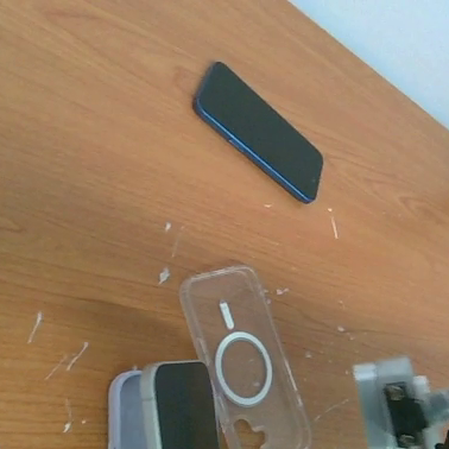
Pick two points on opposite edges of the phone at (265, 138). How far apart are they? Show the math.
True span ≈ 14.7 cm
Edge pixels: (202, 81), (317, 185)
Span in pixels = √((317 − 202)² + (185 − 81)²) = 155 px
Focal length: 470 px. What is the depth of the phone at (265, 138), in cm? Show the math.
Depth = focal length × true span / span in pixels = 470 × 14.7 / 155 = 44.6 cm
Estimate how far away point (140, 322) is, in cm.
30.8
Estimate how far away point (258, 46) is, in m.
0.474
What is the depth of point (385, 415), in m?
0.185
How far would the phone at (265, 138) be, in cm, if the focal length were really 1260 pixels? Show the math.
Depth = focal length × true span / span in pixels = 1260 × 14.7 / 155 = 119.5 cm
